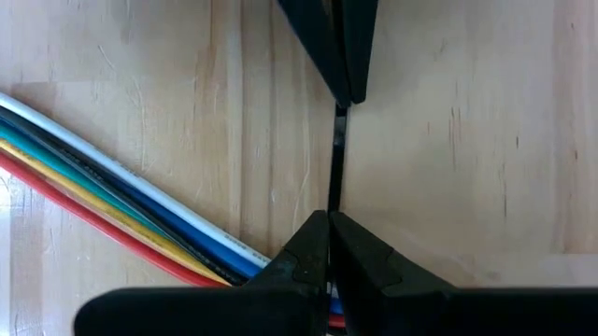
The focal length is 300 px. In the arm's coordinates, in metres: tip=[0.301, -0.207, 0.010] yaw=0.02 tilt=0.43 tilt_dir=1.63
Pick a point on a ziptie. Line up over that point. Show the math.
Ziptie: pixel (335, 173)
Spot straight below the gripper: (328, 222)
Gap right in the image: about 0.003 m
Gap up in the image: about 0.019 m
Image right, in the arm's axes = (cos(yaw), sin(yaw)) = (cos(0.02), sin(0.02)) = (1.000, 0.020)
Image up, in the arm's axes = (-sin(yaw), cos(yaw)) = (-0.020, 1.000)
Move = gap right * image right + gap up * image up = 0.003 * (1.000, 0.020) + 0.019 * (-0.020, 1.000) = (0.003, 0.019) m
Goal = tip + move = (0.301, -0.207) + (0.003, 0.019) = (0.304, -0.188) m
Length of the move = sqrt(0.003^2 + 0.019^2) = 0.019 m
Lined up before moving (within 0.02 m)? 0.019 < 0.02, so yes
